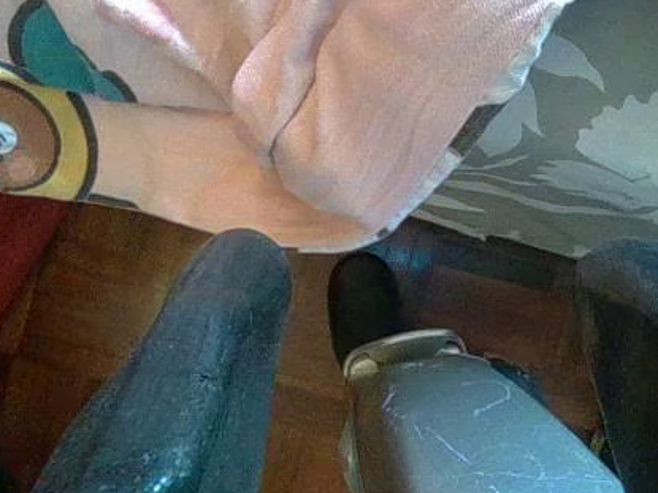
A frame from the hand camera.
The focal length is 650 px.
Please tell me the depth of the surface at [267, 113] as seen from the camera.
[1] 214 millimetres
[2] 451 millimetres
-> [1] 214 millimetres
Distance of the surface at [635, 219] from the lens?
[1] 479 millimetres
[2] 301 millimetres
[3] 189 millimetres
-> [2] 301 millimetres
closer to camera: the surface at [321, 217] or the surface at [309, 143]?
[1] the surface at [321, 217]
[2] the surface at [309, 143]
-> [2] the surface at [309, 143]
